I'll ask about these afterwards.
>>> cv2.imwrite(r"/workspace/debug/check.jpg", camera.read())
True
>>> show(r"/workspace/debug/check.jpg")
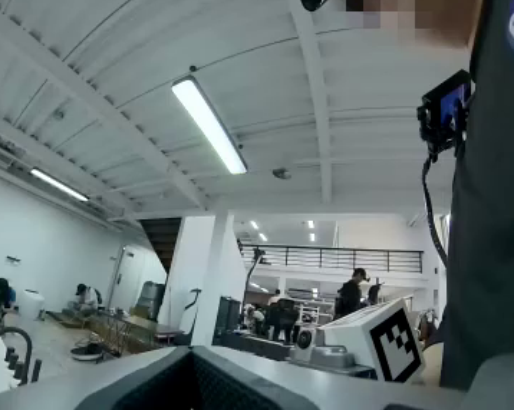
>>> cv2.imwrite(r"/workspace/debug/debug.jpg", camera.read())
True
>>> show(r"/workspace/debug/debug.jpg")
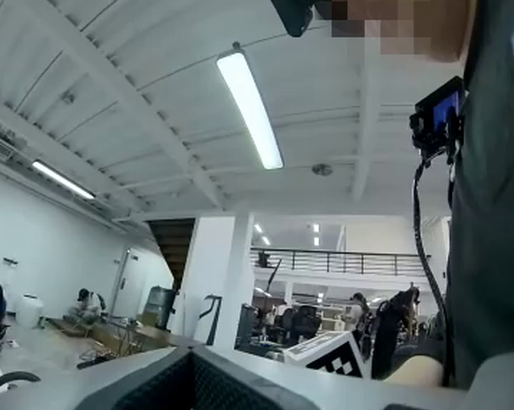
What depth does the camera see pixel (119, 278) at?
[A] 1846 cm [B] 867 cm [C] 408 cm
[C] 408 cm
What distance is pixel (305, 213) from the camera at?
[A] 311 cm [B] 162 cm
[A] 311 cm
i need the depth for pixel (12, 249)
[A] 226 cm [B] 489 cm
[A] 226 cm
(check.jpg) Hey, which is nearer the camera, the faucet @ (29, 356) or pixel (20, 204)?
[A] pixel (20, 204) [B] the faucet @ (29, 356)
[B] the faucet @ (29, 356)
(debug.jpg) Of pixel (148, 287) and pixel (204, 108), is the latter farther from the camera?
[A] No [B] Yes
[A] No
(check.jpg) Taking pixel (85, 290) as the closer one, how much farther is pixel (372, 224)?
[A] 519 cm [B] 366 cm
[B] 366 cm
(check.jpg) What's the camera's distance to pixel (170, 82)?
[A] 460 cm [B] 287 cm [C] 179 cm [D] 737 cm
[C] 179 cm
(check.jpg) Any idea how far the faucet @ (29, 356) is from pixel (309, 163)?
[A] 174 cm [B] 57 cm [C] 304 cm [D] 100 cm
[C] 304 cm
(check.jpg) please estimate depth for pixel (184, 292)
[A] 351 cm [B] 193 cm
[A] 351 cm
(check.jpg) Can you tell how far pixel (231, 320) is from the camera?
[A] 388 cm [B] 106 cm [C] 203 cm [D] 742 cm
[A] 388 cm
